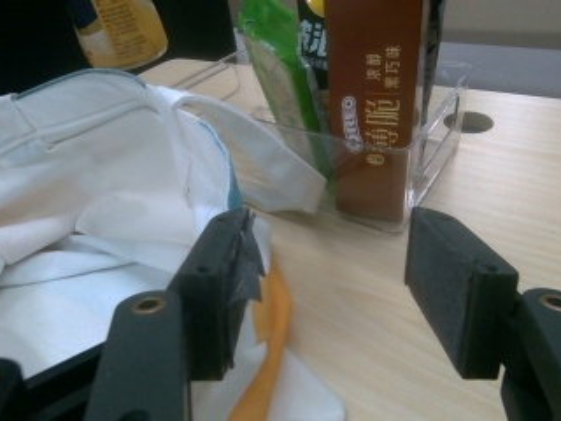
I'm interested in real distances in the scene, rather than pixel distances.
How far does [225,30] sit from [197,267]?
147.1cm

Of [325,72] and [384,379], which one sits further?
[325,72]

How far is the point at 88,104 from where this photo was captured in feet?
0.822

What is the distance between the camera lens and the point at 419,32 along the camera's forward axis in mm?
201

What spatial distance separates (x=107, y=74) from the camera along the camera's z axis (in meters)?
0.228

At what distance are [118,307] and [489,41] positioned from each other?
160.6 centimetres

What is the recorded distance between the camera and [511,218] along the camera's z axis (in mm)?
285

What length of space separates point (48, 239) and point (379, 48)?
0.948 ft

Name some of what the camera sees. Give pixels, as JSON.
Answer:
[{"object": "clear tray", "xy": [437, 141]}]

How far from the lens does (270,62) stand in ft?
0.868

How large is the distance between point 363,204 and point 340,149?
0.165 ft

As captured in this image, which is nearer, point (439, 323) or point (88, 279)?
point (439, 323)

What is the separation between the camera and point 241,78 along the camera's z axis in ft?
1.500

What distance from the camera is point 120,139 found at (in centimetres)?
29.4

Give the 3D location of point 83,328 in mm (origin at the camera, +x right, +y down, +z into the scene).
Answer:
(-134, 81, 264)

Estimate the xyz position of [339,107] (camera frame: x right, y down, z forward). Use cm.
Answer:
(3.9, -6.7, 24.7)

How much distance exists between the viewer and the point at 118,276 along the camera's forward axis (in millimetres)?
296

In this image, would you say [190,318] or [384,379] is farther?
[384,379]
